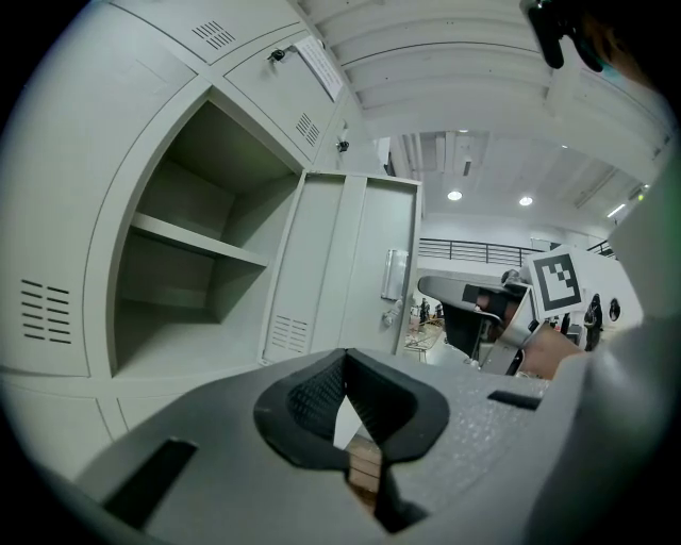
Question: Okay, the spot at column 350, row 277 versus the spot at column 266, row 270: which one's closer to the camera?
Answer: Going with the spot at column 350, row 277.

Question: dist the spot at column 262, row 209 to the spot at column 247, row 150? A rough figure will do.
Answer: roughly 16 centimeters

Question: Find the real distance, not the image one, between the spot at column 284, row 180 and the spot at column 350, row 277. A rough figure will do.
Answer: About 32 centimeters, straight-line.

